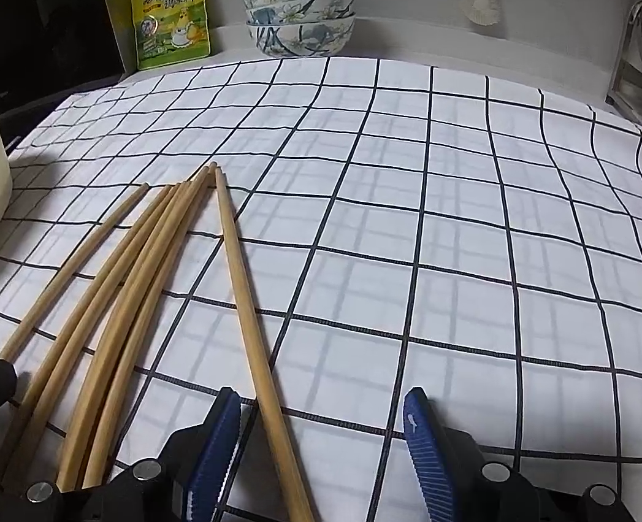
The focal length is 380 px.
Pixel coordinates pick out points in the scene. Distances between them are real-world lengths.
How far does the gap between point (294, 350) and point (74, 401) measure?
0.098 metres

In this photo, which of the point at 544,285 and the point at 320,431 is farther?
the point at 544,285

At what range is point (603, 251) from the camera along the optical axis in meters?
0.168

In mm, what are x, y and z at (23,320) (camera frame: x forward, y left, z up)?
(155, 161, -26)

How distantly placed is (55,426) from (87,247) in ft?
0.358

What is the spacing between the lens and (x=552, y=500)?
6.0cm

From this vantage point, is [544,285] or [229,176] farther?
[229,176]

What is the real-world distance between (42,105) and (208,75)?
1.413ft

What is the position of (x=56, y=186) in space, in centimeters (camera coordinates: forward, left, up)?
(25.7, 22.0, 7.0)

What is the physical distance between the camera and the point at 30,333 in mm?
152

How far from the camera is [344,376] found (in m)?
0.132

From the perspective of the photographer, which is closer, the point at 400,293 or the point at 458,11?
the point at 400,293

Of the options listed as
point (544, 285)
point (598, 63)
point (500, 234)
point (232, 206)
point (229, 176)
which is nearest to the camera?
point (544, 285)

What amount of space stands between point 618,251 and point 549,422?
12.3 cm

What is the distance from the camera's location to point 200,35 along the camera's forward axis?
0.448 m

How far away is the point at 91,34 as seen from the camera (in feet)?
1.354

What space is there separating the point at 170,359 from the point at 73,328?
0.196ft

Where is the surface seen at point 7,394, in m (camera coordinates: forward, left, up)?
(0.120, 0.145, -0.055)

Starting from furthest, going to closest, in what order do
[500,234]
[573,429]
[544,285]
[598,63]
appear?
[598,63] → [500,234] → [544,285] → [573,429]

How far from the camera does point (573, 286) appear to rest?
0.153 metres

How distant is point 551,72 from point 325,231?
0.418m

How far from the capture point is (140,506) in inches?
2.22

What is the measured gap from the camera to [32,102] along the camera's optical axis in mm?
517
